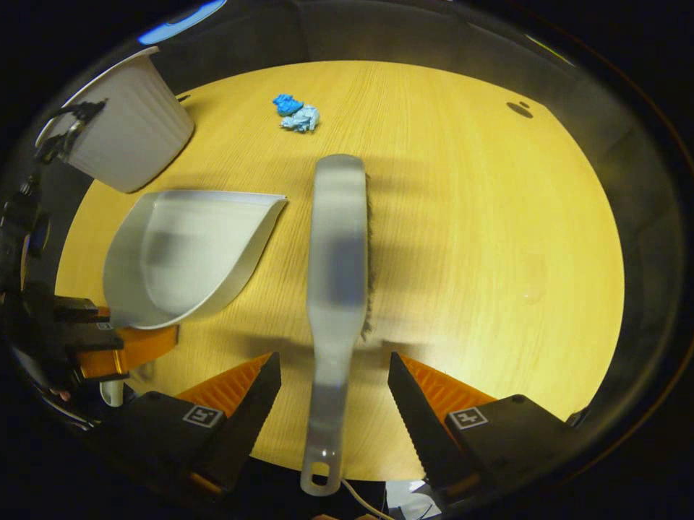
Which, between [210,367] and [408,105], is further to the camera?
[408,105]

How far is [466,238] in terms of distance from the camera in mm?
190

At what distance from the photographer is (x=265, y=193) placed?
208 mm

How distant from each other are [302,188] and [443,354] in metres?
0.217

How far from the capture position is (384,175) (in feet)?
0.695

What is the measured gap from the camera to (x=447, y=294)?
180mm

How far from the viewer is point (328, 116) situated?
0.242 meters

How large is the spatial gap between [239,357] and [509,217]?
0.305m

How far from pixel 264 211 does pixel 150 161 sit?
236 millimetres

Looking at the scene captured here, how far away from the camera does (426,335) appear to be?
0.173m

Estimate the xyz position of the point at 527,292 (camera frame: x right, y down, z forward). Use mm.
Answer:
(177, 34, 172)

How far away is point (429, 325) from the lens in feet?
0.574

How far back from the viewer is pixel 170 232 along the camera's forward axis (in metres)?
0.206

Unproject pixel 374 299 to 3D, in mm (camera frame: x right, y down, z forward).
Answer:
(23, 36, 183)

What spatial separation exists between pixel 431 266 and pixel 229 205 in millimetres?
204

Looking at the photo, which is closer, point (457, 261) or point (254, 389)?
point (254, 389)

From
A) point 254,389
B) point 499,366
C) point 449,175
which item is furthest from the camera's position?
point 449,175

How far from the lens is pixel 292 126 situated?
0.234 m

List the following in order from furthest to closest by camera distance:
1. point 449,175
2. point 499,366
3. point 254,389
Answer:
point 449,175
point 499,366
point 254,389

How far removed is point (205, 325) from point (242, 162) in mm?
213

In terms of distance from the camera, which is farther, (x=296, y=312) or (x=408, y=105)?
(x=408, y=105)

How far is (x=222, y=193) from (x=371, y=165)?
16.1 centimetres

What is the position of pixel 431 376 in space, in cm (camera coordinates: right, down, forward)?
(5.0, 7.6, 11.3)
